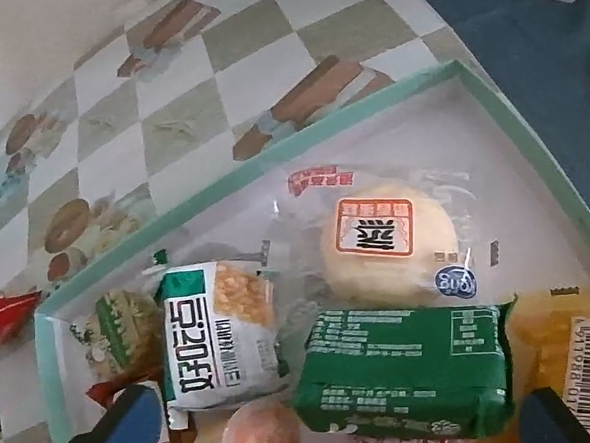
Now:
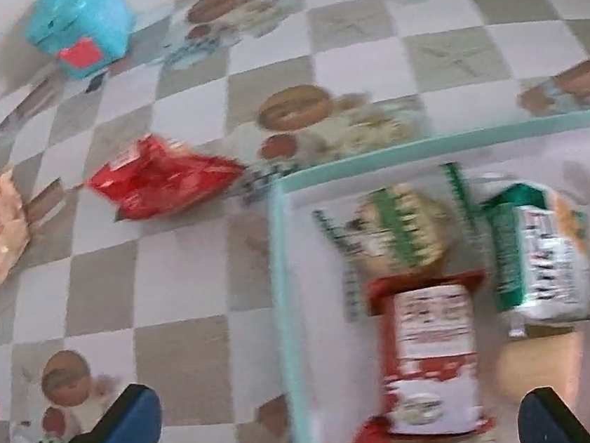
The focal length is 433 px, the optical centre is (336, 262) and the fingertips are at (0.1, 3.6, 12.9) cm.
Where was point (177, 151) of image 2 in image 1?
out of view
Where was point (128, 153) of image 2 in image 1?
out of view
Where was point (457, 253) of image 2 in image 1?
[155, 346]
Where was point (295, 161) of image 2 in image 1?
[67, 277]
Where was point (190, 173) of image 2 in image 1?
out of view
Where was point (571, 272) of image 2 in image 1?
[234, 351]
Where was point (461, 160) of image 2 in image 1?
[166, 246]
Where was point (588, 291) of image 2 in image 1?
[265, 364]
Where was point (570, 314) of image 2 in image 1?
[246, 393]
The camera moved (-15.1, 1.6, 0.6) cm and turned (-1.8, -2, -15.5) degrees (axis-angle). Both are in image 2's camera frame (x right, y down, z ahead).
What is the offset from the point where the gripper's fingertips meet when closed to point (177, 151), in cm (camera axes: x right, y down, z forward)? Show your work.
Match in image 1: out of view, so can't triangulate
Depth ≈ 22.3 cm
Right of the camera ≈ -8.8 cm
Down from the camera ≈ -6.2 cm
From the fingertips = (right, down, depth) − fingertips = (-8.8, -6.2, 22.3) − (0.1, 3.6, 12.9) = (-8.9, -9.8, 9.4) cm
If I closed now, would that point be between the fingertips? no
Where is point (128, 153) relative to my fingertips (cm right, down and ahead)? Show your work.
Match in image 1: out of view, so can't triangulate
Depth ≈ 22.0 cm
Right of the camera ≈ -11.8 cm
Down from the camera ≈ -6.2 cm
From the fingertips = (right, down, depth) − fingertips = (-11.8, -6.2, 22.0) − (0.1, 3.6, 12.9) = (-11.9, -9.8, 9.1) cm
If I closed now, would that point be between the fingertips? no
